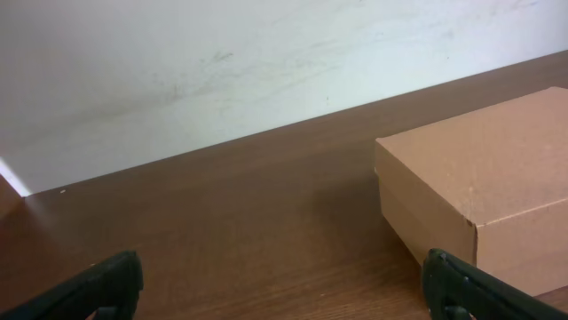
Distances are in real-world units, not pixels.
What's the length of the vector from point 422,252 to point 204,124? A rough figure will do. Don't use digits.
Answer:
twenty inches
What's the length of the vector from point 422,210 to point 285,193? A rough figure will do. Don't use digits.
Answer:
nine inches
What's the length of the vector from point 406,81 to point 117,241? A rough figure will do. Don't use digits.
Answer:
twenty-four inches
